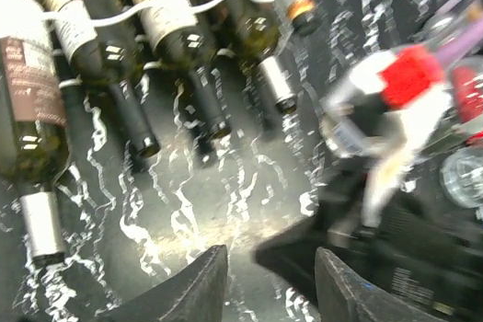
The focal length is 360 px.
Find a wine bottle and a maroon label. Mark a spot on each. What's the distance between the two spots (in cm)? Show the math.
Wine bottle: pixel (104, 55), depth: about 36.5 cm
Maroon label: pixel (33, 83), depth: about 32.9 cm
Gap across the image: about 6.4 cm
Depth gap = 36.5 - 32.9 = 3.6 cm
Distance = sqrt(gap across the image^2 + depth gap^2) = sqrt(6.4^2 + 3.6^2) = 7.3 cm
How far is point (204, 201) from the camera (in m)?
0.432
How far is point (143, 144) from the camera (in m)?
0.368
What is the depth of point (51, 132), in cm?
33.6
